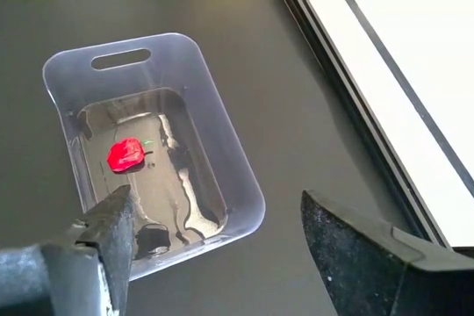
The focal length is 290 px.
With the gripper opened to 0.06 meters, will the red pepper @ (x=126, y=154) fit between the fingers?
Yes.
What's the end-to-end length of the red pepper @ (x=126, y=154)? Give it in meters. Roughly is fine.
0.04 meters.
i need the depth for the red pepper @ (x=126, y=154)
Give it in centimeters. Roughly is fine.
28 centimeters.
